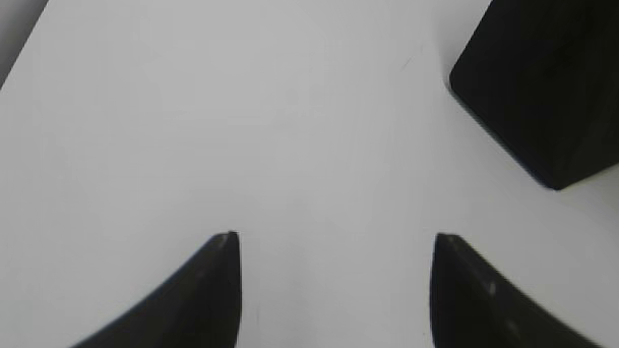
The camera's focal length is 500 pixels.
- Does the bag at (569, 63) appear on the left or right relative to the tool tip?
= right
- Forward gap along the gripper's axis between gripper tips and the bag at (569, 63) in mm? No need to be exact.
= 273
